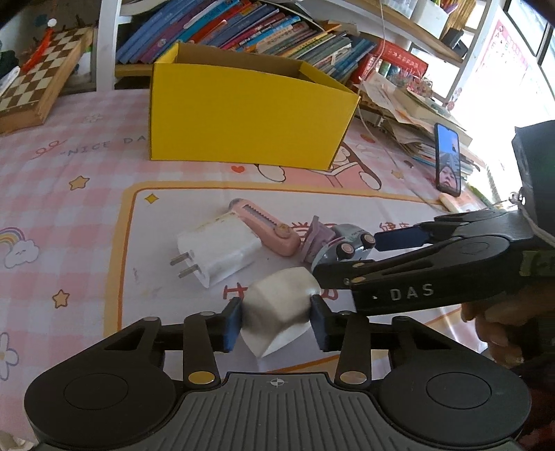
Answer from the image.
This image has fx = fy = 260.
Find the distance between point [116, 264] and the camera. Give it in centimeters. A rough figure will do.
Somewhere near 17 centimeters.
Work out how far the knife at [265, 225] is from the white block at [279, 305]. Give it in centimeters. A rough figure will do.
Around 11 centimeters.
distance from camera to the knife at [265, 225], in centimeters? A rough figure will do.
It's about 23 centimeters away.
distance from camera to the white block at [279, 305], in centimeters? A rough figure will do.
Depth: 13 centimeters.
